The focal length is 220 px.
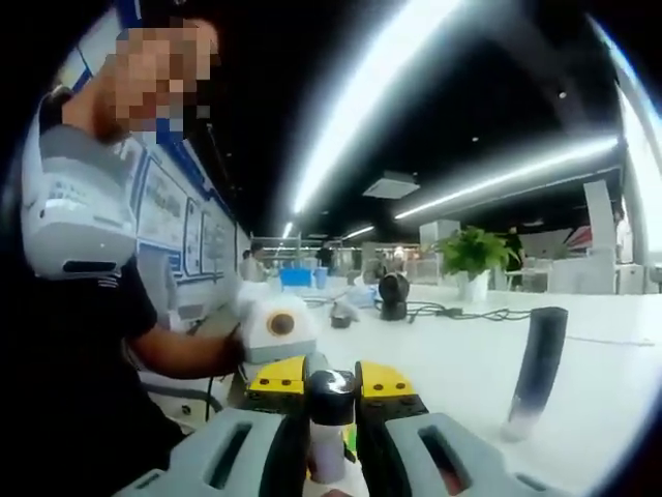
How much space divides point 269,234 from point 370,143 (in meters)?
3.674

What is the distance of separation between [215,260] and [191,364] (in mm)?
3858

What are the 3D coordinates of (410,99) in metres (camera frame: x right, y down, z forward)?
(0.754, -1.700, 1.890)

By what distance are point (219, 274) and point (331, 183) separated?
281.3 cm

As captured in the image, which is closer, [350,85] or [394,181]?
[350,85]

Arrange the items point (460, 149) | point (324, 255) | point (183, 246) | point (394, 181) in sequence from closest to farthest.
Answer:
point (183, 246)
point (460, 149)
point (394, 181)
point (324, 255)

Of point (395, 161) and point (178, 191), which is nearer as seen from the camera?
point (178, 191)

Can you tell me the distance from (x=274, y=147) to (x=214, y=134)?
0.931 metres

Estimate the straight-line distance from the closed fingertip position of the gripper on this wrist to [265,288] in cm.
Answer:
14.0

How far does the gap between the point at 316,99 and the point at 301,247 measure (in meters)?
3.949

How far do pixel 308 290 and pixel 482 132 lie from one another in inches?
114.51

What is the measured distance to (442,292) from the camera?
3.710ft

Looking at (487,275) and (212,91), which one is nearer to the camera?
(487,275)

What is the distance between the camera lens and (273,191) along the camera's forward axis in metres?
4.363

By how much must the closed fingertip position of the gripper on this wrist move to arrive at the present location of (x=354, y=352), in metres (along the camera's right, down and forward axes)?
(0.013, 0.132, 0.263)

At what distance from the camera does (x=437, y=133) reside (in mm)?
2410

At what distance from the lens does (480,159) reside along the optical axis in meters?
2.791

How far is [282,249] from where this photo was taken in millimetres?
5473

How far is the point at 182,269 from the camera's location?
7.189ft

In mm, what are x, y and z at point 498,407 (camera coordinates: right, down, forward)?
(176, 172, 153)

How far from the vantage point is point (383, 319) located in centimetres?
64.0

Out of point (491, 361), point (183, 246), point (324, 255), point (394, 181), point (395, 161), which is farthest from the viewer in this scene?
point (324, 255)

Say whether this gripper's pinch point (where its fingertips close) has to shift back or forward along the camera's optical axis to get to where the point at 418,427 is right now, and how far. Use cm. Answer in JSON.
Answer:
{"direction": "back", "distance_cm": 7.6}

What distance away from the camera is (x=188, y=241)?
2369mm

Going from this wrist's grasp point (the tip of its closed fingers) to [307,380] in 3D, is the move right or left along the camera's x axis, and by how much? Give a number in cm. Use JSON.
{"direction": "left", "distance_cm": 2.7}

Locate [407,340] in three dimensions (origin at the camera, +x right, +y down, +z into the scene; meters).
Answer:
(0.144, 0.188, 0.443)

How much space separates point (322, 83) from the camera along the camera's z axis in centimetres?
168.7
